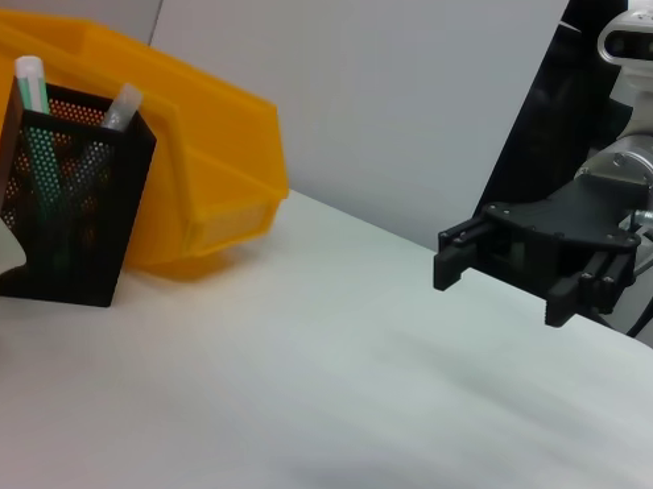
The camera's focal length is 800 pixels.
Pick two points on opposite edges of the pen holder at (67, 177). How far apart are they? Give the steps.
Actual size ≈ 12.9 cm
Edge pixels: (41, 300), (88, 94)
Apparent size = √((88 - 41)² + (300 - 94)²) = 211 px
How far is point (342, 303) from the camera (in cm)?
62.8
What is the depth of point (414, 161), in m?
0.89
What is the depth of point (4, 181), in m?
0.44
